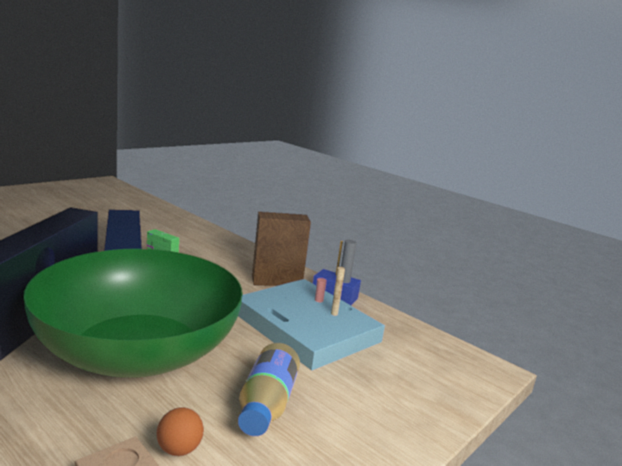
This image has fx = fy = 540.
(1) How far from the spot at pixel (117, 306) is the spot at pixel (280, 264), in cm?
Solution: 25.8
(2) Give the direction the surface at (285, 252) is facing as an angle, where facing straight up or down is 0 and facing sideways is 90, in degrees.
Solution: 90
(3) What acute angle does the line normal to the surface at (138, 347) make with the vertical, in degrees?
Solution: 87
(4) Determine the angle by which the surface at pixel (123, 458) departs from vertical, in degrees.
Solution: 90
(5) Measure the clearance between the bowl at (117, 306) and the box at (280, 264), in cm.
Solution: 12.4
